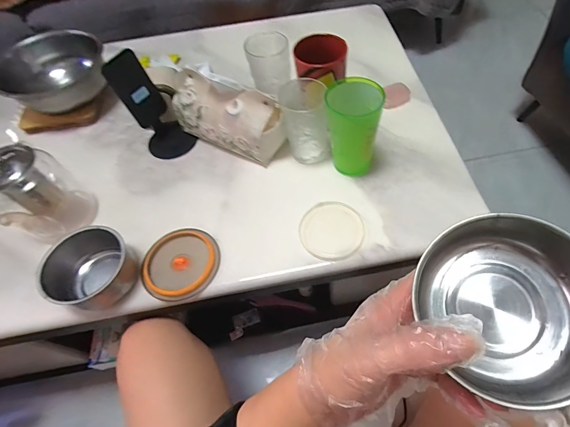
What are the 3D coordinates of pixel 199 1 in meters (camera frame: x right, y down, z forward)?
(-0.273, -0.693, 1.154)

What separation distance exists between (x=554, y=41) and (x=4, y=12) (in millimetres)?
1549

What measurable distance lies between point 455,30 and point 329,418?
68.67 inches

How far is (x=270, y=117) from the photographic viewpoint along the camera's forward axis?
1.821 feet

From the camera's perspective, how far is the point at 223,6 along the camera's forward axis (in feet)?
3.86

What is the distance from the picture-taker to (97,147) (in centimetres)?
69.9

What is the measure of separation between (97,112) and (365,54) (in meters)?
0.58

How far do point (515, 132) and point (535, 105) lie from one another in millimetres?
104

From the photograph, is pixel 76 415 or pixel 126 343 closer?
pixel 126 343

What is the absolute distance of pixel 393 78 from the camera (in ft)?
2.25

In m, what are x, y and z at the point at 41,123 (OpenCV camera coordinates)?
(-0.467, -0.175, 0.724)

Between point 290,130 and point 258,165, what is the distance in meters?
0.10

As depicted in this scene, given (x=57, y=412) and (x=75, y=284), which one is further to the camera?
(x=57, y=412)

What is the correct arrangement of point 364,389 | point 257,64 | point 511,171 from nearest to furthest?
point 364,389
point 257,64
point 511,171

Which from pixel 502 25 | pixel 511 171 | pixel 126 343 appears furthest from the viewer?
pixel 502 25

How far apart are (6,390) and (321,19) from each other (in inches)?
43.06

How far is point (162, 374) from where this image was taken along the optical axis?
19.72 inches

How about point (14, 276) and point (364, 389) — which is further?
point (14, 276)

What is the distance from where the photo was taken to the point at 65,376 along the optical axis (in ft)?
2.64

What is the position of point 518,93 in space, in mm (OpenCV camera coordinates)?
(894, -457, 1211)

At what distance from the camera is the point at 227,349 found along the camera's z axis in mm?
749

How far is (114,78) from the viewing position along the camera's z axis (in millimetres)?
558

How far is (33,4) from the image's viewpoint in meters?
1.10
